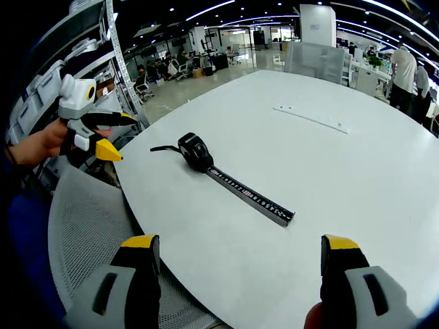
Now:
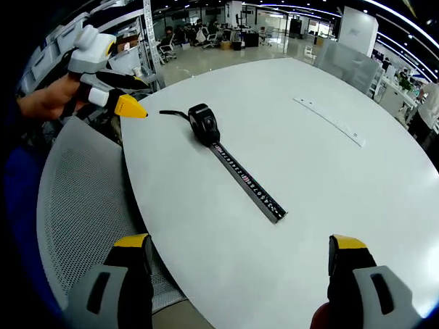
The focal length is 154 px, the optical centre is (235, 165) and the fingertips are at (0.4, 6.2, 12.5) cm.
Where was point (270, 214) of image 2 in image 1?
[278, 220]
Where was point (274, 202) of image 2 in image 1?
[280, 207]
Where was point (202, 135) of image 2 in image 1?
[196, 163]
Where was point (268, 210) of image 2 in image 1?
[276, 216]
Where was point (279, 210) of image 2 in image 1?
[286, 213]
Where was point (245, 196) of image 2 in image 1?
[251, 209]
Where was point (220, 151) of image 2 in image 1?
[217, 173]
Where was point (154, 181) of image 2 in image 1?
[159, 215]
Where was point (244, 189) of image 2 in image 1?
[248, 203]
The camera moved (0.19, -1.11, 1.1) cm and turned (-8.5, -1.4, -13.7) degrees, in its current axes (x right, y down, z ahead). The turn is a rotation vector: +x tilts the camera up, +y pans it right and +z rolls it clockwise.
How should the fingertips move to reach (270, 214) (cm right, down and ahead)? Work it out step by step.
In image 1: (278, 220)
Lens distortion: too large to triangulate
Depth by eye ~ 25.0 cm
Right of the camera ~ 5.9 cm
Down from the camera ~ 8.5 cm
From the fingertips = (right, down, depth) - fingertips = (5.9, 8.5, 25.0) - (0.4, 6.2, 12.5) = (5.5, 2.3, 12.5) cm
Between the fingers? no
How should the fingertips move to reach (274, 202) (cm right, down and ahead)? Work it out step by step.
In image 1: (280, 207)
Lens distortion: small
Without the rotation = (280, 207) rotated by (8.5, 1.4, 13.7) degrees = (274, 193)
Parallax in y = 193 - 202 = -9 px, too small to triangulate
Depth by eye ~ 25.8 cm
Right of the camera ~ 6.8 cm
Down from the camera ~ 6.5 cm
From the fingertips = (right, down, depth) - fingertips = (6.8, 6.5, 25.8) - (0.4, 6.2, 12.5) = (6.4, 0.3, 13.3) cm
Between the fingers? no
